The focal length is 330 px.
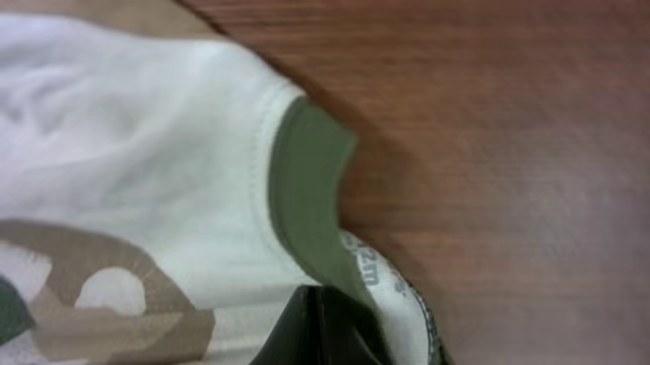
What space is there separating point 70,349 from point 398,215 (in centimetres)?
11.2

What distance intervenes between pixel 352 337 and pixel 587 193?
83 millimetres

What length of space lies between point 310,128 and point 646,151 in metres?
0.10

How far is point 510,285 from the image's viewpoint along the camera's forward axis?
0.10 meters

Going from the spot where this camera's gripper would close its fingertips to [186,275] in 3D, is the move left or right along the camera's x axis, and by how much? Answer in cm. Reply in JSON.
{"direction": "left", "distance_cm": 4.1}

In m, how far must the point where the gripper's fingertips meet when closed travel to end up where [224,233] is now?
0.04

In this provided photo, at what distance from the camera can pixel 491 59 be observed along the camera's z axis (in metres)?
0.10

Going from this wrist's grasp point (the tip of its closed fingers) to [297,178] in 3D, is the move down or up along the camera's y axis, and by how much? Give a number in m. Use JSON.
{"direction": "up", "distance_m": 0.036}

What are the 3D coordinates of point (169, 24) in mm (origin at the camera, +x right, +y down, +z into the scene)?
(-45, -47, 97)

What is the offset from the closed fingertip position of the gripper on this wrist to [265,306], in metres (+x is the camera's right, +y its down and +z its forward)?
(-0.017, 0.003, 0.003)

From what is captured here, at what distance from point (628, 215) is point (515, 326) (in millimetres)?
46

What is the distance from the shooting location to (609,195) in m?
0.10

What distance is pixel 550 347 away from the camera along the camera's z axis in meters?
0.10

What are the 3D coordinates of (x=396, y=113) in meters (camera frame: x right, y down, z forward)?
(0.022, -0.020, 0.097)

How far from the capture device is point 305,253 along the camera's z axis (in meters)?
0.09

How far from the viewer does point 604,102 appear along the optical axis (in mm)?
95

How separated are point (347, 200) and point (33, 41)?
0.342ft

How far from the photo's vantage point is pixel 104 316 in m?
0.10

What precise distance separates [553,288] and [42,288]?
0.16 m

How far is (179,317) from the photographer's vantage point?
100 mm

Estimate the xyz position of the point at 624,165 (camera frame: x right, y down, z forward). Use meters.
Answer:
(0.088, -0.005, 0.095)

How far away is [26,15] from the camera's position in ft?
0.33
